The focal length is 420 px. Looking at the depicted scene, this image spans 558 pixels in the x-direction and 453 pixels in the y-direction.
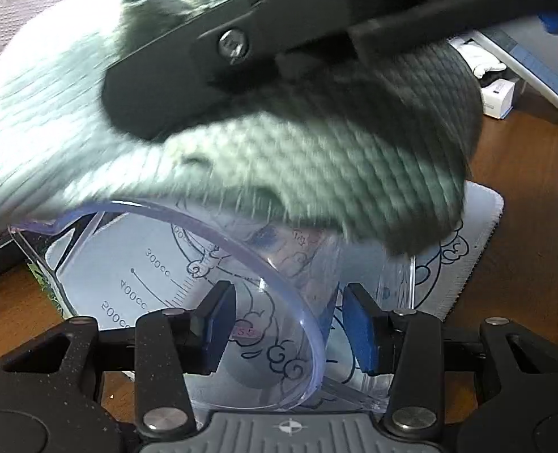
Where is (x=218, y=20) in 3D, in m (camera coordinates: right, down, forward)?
(-0.011, -0.035, 0.066)

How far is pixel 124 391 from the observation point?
0.446ft

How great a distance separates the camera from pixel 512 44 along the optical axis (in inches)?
13.62

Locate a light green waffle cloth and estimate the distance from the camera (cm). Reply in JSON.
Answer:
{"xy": [65, 119], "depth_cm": 8.5}

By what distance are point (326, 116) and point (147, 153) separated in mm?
39

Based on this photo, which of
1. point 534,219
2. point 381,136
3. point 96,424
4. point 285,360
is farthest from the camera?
point 534,219

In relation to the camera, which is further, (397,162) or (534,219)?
(534,219)

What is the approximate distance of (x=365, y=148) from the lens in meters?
0.081

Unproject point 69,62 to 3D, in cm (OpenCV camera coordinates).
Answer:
(-4.8, -3.7, 8.3)

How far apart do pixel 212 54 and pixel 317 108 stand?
24mm

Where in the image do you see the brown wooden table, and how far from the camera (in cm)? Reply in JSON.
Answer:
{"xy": [547, 165], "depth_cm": 26.6}

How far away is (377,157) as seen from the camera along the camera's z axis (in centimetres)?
8.2

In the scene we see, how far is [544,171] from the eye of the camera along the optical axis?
259mm

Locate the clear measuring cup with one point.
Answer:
(201, 283)

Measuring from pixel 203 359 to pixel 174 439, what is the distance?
37 millimetres

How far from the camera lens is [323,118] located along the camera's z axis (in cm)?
8.0

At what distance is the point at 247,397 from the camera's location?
137mm

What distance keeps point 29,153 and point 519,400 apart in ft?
0.368

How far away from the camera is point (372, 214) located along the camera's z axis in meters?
0.085

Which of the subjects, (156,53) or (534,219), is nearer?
(156,53)
